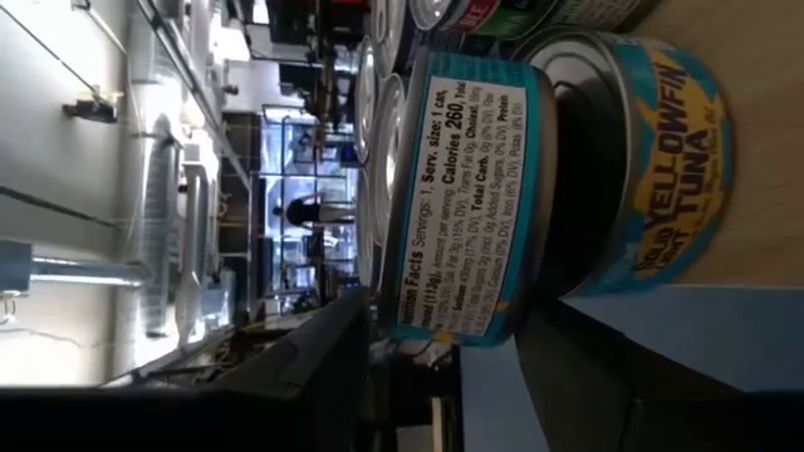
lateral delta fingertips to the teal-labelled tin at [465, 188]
Right by 0.3 centimetres
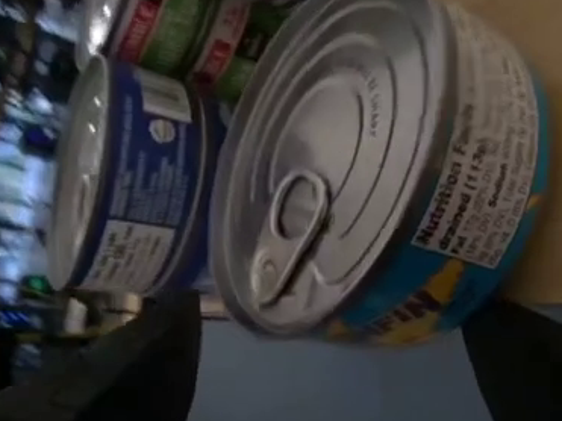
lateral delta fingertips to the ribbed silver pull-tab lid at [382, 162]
Right by 0.6 centimetres
